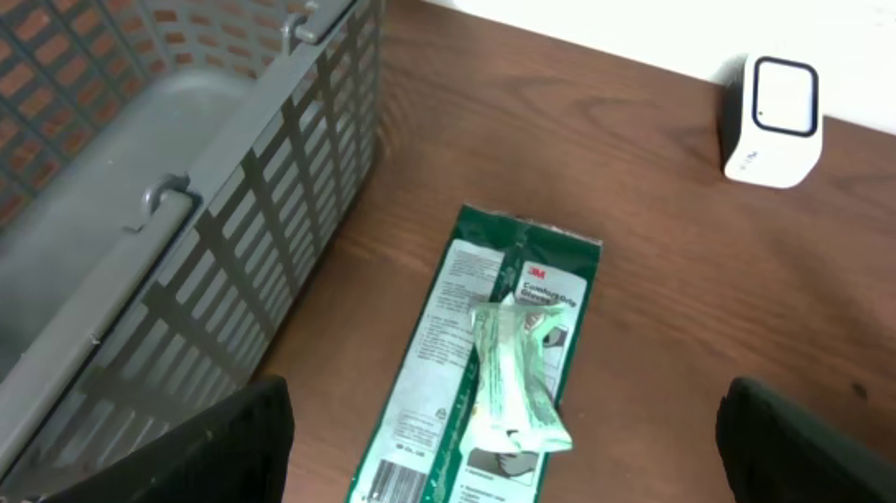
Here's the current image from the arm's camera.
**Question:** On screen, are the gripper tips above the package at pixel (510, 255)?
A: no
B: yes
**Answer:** A

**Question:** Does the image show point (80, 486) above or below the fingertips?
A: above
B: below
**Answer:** B

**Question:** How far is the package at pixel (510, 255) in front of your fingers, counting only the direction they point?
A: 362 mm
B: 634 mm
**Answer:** A

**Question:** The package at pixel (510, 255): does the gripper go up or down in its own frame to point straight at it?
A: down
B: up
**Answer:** A

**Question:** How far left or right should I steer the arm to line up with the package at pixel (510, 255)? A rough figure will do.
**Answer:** Right: 8 mm.

